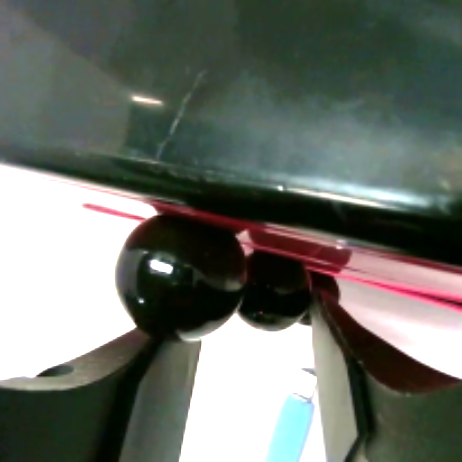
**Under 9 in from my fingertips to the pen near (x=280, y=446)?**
yes

